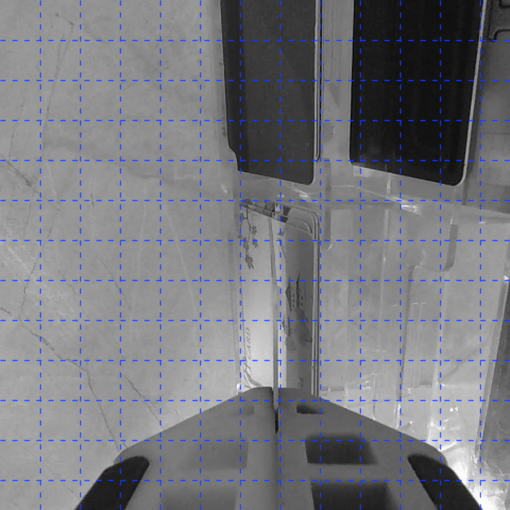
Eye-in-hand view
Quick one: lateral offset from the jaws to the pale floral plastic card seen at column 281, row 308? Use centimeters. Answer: 0.2 cm to the right
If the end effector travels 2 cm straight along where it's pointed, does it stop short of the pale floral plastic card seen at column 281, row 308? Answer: Yes
